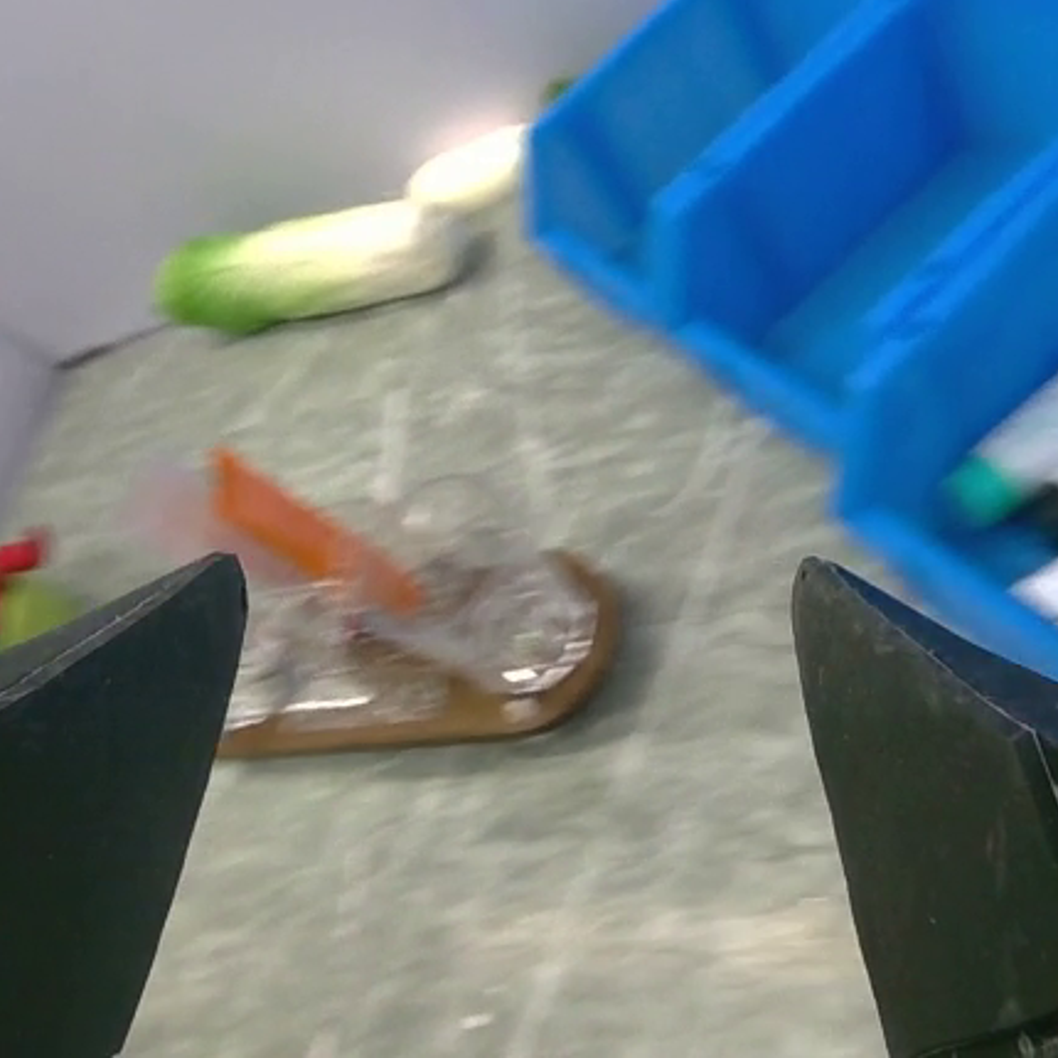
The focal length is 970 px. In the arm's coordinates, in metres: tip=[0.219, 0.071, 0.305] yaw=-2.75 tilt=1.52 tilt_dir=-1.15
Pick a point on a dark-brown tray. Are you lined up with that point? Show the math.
Dark-brown tray: pixel (572, 670)
Going straight down, the gripper lands at: (925, 934)
Gap right in the image ~ -0.136 m
Gap up in the image ~ 0.124 m
Image right, in the arm's axes = (cos(yaw), sin(yaw)) = (cos(-2.75), sin(-2.75)) = (-0.924, -0.382)
Image up, in the arm's axes = (-sin(yaw), cos(yaw)) = (0.382, -0.924)
Move = gap right * image right + gap up * image up = -0.136 * (-0.924, -0.382) + 0.124 * (0.382, -0.924) = (0.173, -0.063) m
Goal = tip + move = (0.219, 0.071) + (0.173, -0.063) = (0.392, 0.008) m
Distance to move = sqrt(0.173**2 + (-0.063)**2) = 0.184 m
Lined up (within 0.02 m)? 0.184 >= 0.02, so no
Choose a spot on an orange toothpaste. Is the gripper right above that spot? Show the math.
Orange toothpaste: pixel (303, 527)
Going straight down, the gripper lands at: (925, 934)
Gap right in the image ~ -0.227 m
Gap up in the image ~ 0.176 m
Image right, in the arm's axes = (cos(yaw), sin(yaw)) = (cos(-2.75), sin(-2.75)) = (-0.924, -0.382)
Image up, in the arm's axes = (-sin(yaw), cos(yaw)) = (0.382, -0.924)
Move = gap right * image right + gap up * image up = -0.227 * (-0.924, -0.382) + 0.176 * (0.382, -0.924) = (0.277, -0.076) m
Goal = tip + move = (0.219, 0.071) + (0.277, -0.076) = (0.496, -0.005) m
Distance to move = sqrt(0.277**2 + (-0.076)**2) = 0.287 m
Lined up (within 0.02 m)? 0.287 >= 0.02, so no
